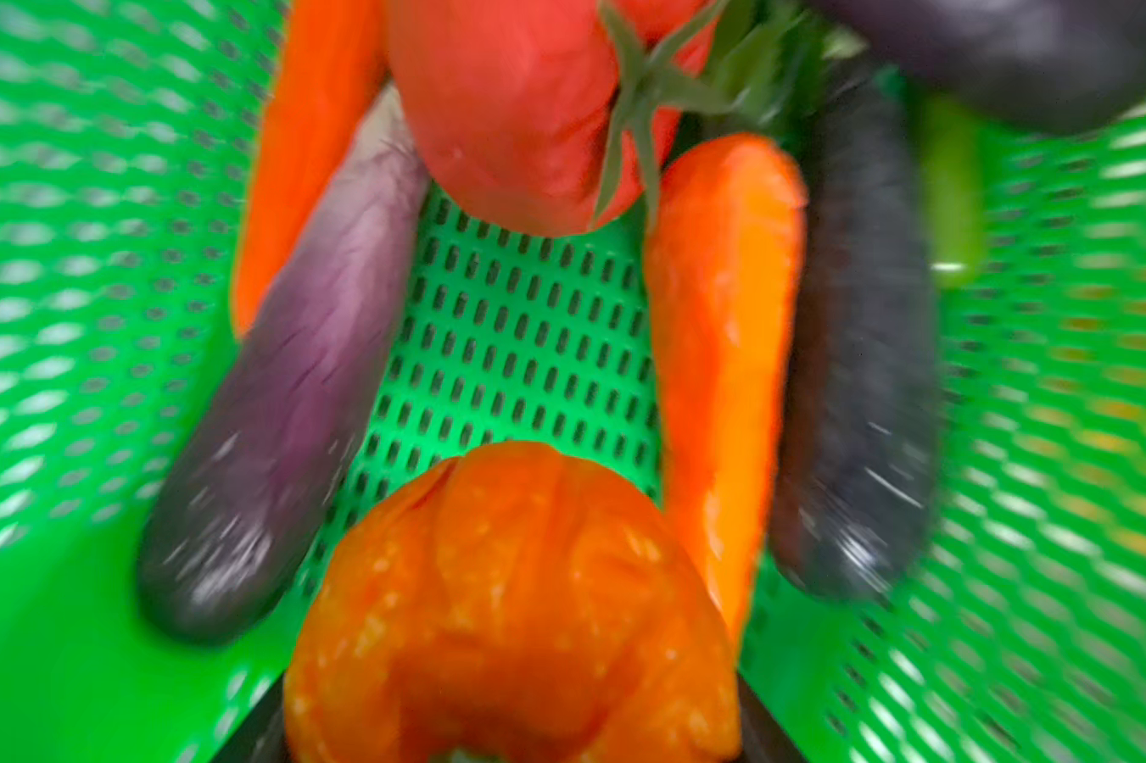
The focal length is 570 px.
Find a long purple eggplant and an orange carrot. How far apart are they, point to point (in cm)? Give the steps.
Long purple eggplant: at (248, 492), depth ≈ 14.2 cm
Orange carrot: at (729, 234), depth ≈ 13.9 cm
Difference across the image ≈ 13.3 cm
Depth difference = 14.2 - 13.9 = 0.3 cm
Total distance = √(difference across the image² + depth difference²) = √(13.3² + 0.3²) = 13.3 cm
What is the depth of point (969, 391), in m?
0.159
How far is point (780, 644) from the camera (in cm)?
17.9
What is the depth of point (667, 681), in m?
0.069
